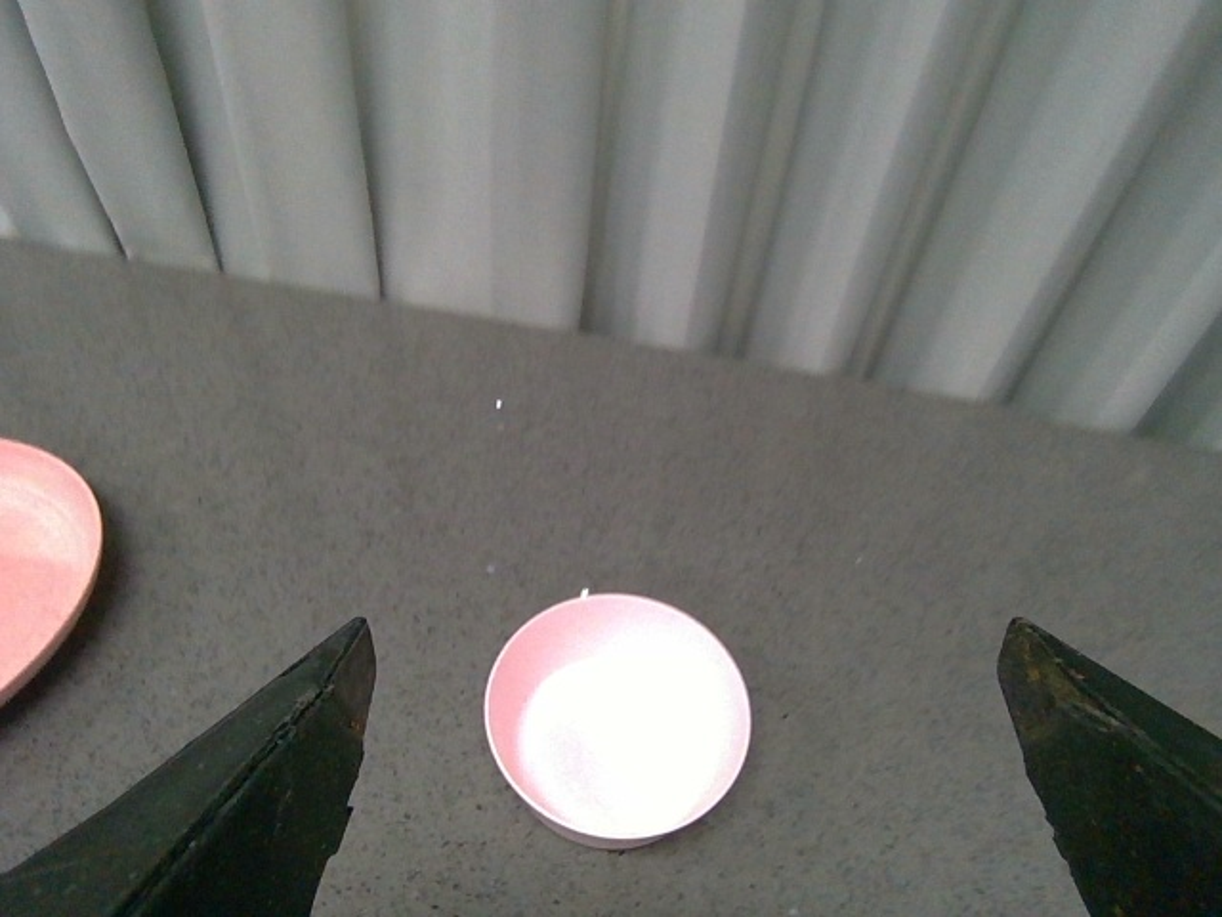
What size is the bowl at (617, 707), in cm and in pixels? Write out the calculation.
Real size ~ 12.1 cm
Opposite edges: (504, 773), (731, 659)
Size in the image = sqrt((731 - 504)**2 + (773 - 659)**2) = 254 px
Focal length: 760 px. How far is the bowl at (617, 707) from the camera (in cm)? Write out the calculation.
Depth = focal length * real size / size in the image = 760 * 12.1 / 254 = 36.2 cm
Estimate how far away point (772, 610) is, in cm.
45.6
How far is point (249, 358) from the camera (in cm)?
58.8
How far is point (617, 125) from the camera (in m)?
0.561
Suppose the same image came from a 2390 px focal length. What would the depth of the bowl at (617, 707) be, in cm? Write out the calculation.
Depth = focal length * real size / size in the image = 2390 * 12.1 / 254 = 113.9 cm
